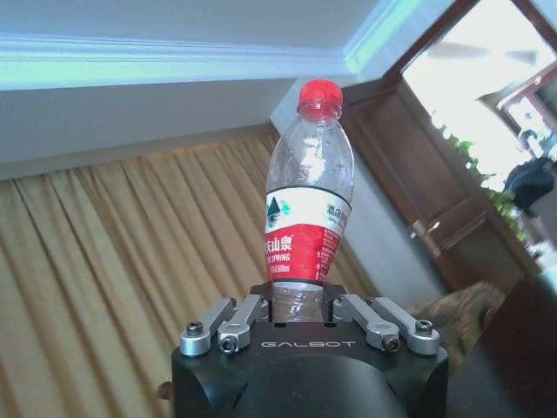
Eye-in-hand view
Question: Report the point-to-point distance between the spot at <170, 185> and the spot at <443, 320>. I need it in meters. Round it.
Answer: 2.0 m

Question: What's the additional depth of the spot at <385, 170> compared with the spot at <443, 320>? I need it in meters. Round it.
Answer: 1.0 m

Question: Identify whichever of the spot at <170, 185> and the spot at <475, 403> lies farther from the camera.
Answer: the spot at <170, 185>

Question: If I'm looking through this camera, how far away is the spot at <218, 225>? I need it in meters. Round it.
Answer: 2.5 m

